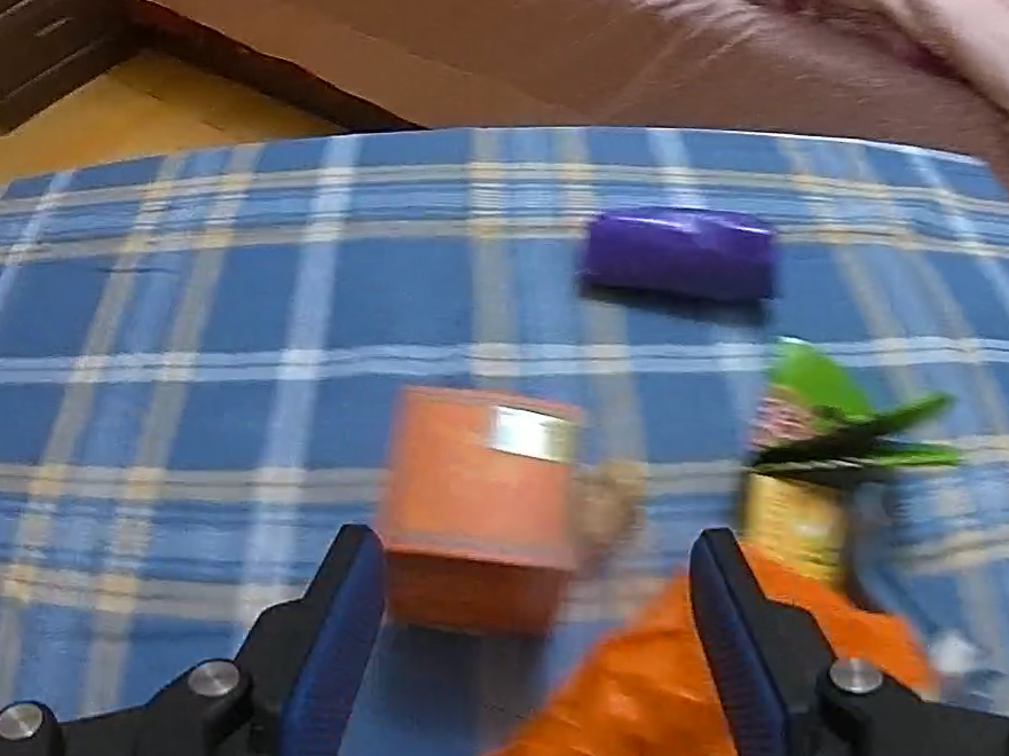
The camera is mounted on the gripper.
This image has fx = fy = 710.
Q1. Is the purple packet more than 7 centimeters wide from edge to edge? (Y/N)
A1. N

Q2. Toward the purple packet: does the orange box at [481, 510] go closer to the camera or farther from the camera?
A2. farther

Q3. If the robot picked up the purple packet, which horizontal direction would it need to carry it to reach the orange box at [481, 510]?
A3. left

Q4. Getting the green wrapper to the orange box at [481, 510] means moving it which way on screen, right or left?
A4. left

